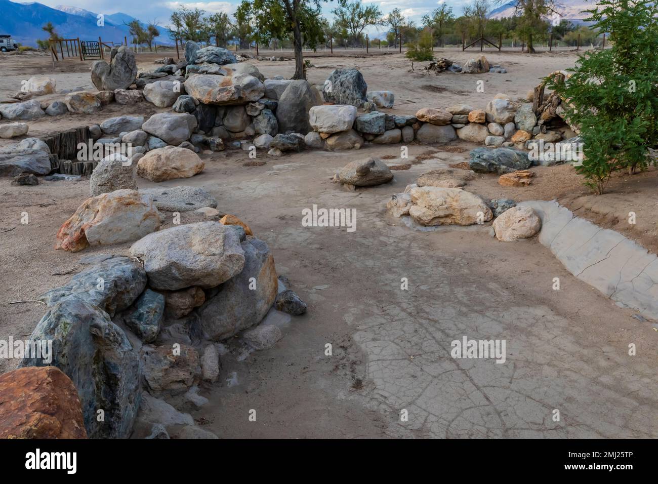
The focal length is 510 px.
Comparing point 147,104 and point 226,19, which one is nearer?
point 147,104

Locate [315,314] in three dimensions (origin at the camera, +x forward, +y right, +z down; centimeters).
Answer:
(591, -16, 85)

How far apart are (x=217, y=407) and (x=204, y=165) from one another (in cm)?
880

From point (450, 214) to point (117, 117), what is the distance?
10.4m

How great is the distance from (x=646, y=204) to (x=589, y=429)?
3809 millimetres

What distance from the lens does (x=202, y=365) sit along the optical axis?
4797 mm

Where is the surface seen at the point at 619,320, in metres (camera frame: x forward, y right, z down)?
(5.40, 3.09, 0.83)

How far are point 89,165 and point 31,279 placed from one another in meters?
7.50

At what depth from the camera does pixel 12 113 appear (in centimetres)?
1409

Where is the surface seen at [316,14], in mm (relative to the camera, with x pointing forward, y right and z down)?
(18781, -478, -8430)

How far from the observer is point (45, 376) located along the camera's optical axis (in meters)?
2.71

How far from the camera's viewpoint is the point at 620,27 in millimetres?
7531

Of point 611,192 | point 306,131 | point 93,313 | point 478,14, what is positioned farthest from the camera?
point 478,14

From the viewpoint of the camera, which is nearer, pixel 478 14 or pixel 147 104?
pixel 147 104

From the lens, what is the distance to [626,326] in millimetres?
5277

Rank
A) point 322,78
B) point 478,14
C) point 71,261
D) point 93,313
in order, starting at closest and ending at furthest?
point 93,313 → point 71,261 → point 322,78 → point 478,14

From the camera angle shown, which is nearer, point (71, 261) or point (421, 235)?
point (71, 261)

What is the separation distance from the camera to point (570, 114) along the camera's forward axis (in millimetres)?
7953

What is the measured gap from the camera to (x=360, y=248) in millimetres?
7531

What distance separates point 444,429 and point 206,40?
1428 inches

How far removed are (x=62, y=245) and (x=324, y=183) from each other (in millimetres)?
5973

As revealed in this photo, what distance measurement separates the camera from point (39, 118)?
14.2 m

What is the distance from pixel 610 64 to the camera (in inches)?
299
